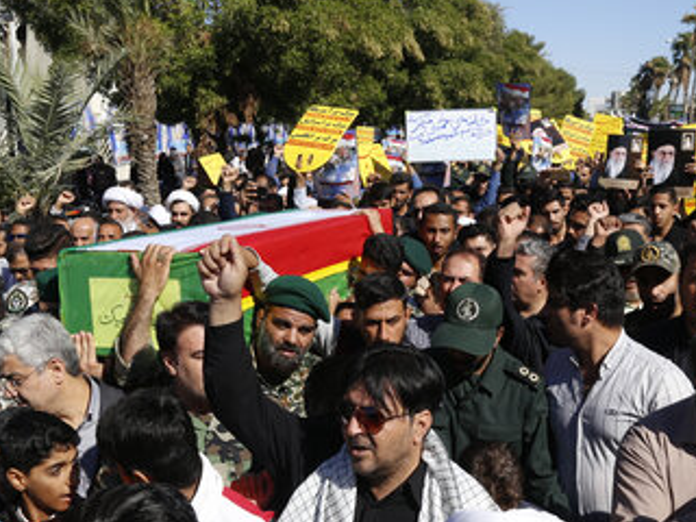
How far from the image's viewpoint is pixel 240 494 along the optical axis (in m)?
3.20

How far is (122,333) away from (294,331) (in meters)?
1.08

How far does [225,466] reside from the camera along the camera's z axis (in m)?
3.55

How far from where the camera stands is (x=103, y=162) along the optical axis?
17346mm

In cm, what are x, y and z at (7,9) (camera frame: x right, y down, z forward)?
(-669, -492, 1991)

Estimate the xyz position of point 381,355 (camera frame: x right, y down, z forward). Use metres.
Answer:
(0.10, 0.27, 2.71)

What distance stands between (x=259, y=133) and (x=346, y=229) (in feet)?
59.9

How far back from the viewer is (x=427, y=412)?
2.66 m

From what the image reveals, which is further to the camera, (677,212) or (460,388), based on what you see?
(677,212)

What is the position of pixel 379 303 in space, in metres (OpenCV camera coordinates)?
(0.13, 0.18, 4.05)

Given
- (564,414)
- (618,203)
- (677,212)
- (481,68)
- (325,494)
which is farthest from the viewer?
(481,68)

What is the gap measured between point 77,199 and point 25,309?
10818mm

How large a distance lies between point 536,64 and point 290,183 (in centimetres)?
5525

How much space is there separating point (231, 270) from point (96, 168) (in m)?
14.6

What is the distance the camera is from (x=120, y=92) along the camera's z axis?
1774 cm

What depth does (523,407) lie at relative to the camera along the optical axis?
3.76 metres

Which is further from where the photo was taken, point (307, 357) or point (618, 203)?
point (618, 203)

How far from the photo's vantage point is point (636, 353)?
3608 mm

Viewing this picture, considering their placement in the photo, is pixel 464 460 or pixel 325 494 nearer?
pixel 325 494

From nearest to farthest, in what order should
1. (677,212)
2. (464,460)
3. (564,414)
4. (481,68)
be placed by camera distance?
(464,460), (564,414), (677,212), (481,68)

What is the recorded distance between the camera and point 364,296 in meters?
4.09

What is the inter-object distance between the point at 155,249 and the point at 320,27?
16.2 m

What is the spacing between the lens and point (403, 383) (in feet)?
8.54
